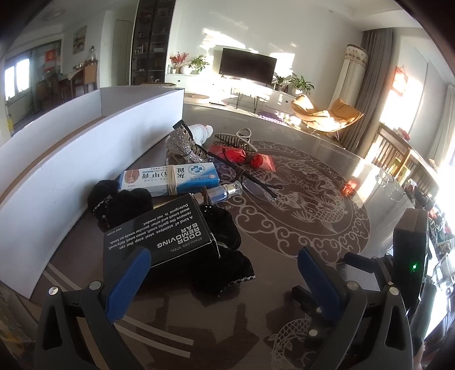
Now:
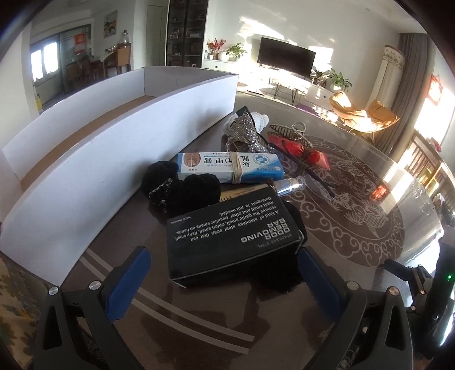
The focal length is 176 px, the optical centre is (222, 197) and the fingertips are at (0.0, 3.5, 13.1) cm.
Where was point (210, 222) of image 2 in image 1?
[135, 231]
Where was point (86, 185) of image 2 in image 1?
[41, 206]
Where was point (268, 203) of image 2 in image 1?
[184, 210]
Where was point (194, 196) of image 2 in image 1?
[127, 210]
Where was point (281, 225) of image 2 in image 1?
[193, 229]
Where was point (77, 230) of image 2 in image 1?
[38, 247]
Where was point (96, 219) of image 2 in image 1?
[53, 236]
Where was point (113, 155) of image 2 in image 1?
[61, 178]
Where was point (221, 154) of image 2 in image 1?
[158, 168]
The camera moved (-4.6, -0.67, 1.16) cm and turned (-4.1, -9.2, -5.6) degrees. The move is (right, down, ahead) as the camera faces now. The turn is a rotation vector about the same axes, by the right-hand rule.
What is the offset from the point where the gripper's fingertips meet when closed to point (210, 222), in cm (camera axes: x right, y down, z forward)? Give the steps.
Match in image 1: (135, 231)
Lens distortion: too large to triangulate
Estimated depth ≈ 14.0 cm
Right of the camera = (x - centre x) × depth / focal length = (210 - 222) × 14.0 / 176 = -1.0 cm
Down from the camera = (y - centre y) × depth / focal length = (222 - 197) × 14.0 / 176 = 2.0 cm
From the fingertips = (right, down, depth) - fingertips = (-1.0, 2.0, 14.0) - (0.0, 3.5, 13.1) = (-1.0, -1.5, 0.9) cm
Would the fingertips close on that exact spot? maybe
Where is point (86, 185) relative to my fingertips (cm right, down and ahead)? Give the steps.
Match in image 1: (41, 206)
Lens distortion: too large to triangulate
Estimated depth ≈ 12.5 cm
Right of the camera ≈ -12.5 cm
Down from the camera ≈ -1.1 cm
From the fingertips = (right, down, depth) - fingertips = (-12.5, -1.1, 12.5) - (0.0, 3.5, 13.1) = (-12.5, -4.6, -0.6) cm
Would the fingertips close on that exact spot? no
